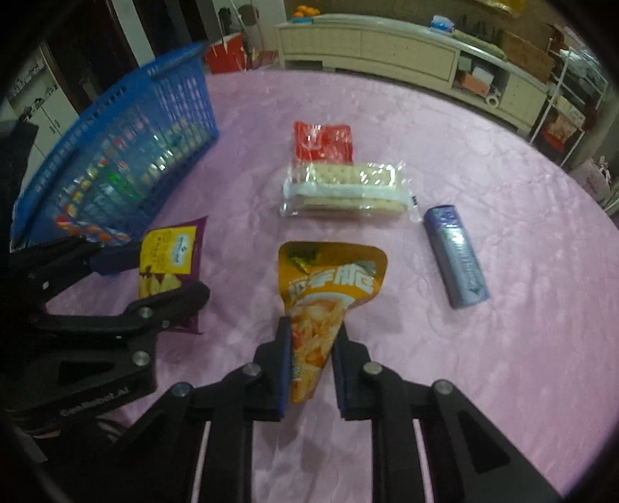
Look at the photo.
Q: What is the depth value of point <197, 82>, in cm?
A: Approx. 17 centimetres.
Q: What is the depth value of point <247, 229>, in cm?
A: Approx. 19 centimetres.
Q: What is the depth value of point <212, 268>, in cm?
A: Approx. 18 centimetres.
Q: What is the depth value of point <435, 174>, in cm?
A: Approx. 20 centimetres.
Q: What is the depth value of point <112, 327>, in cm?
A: Approx. 7 centimetres.
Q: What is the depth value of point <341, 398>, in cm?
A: Approx. 7 centimetres.
